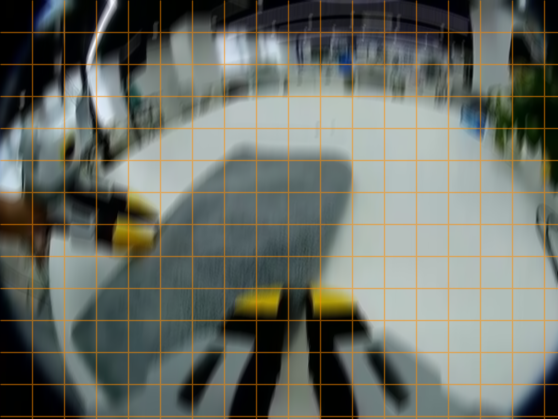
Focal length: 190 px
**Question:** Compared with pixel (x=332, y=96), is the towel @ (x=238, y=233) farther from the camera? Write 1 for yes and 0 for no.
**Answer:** 0

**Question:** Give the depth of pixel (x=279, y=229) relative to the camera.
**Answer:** 161 mm.

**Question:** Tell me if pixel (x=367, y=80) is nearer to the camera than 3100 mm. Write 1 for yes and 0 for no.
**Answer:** 1

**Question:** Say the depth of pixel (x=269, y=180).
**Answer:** 218 mm.

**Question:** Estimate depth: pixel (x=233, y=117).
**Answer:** 560 mm.

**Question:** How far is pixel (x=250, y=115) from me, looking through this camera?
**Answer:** 546 mm.

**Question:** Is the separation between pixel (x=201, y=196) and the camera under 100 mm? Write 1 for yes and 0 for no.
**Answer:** 0

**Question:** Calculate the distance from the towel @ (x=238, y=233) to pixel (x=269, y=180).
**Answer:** 77 mm.

